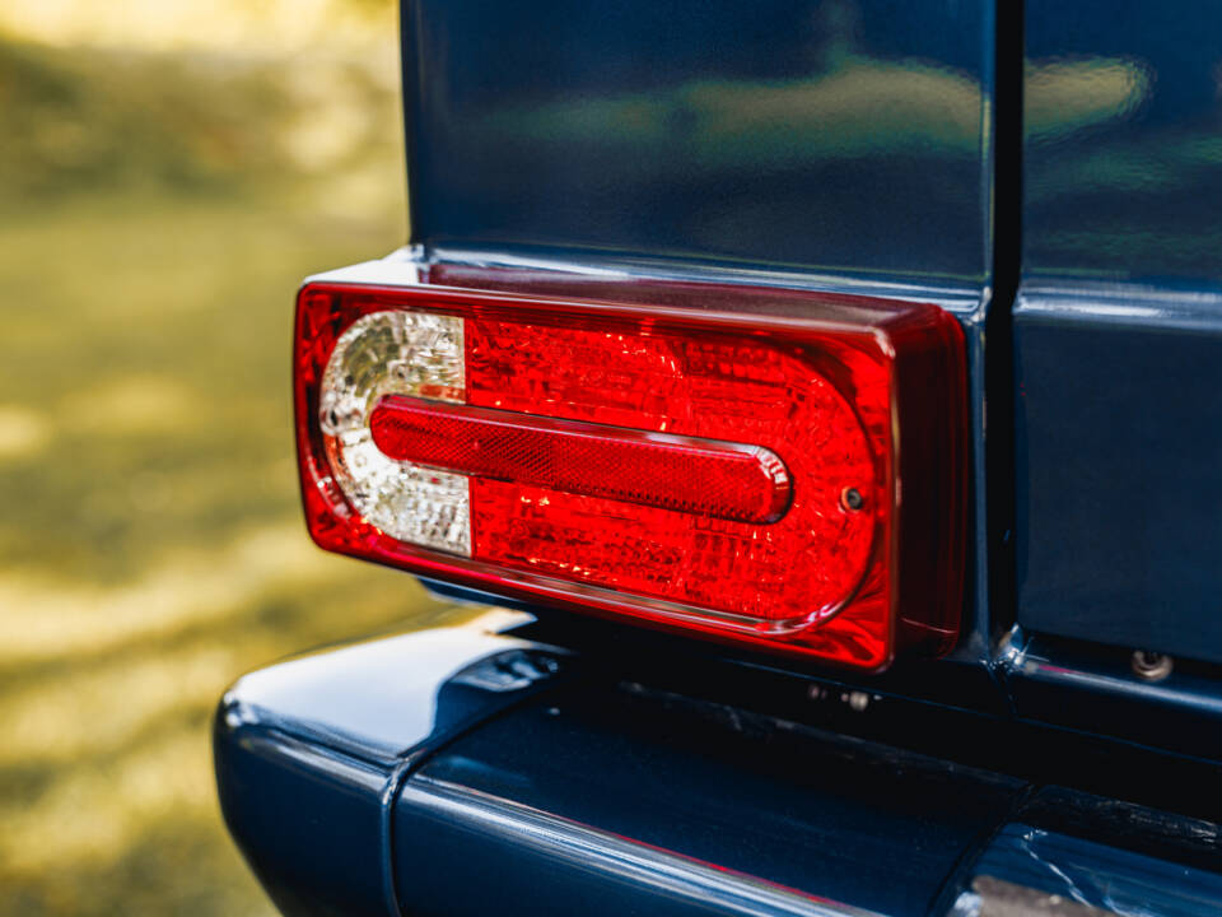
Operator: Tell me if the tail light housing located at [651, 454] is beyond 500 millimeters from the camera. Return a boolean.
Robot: true
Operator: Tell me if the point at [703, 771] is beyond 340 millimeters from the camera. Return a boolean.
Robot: true
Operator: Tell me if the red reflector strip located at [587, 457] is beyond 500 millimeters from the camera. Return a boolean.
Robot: true
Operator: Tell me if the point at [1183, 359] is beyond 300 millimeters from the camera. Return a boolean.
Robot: true
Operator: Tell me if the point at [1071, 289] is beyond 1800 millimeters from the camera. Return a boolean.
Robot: false
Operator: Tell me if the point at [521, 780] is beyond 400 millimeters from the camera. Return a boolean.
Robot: true
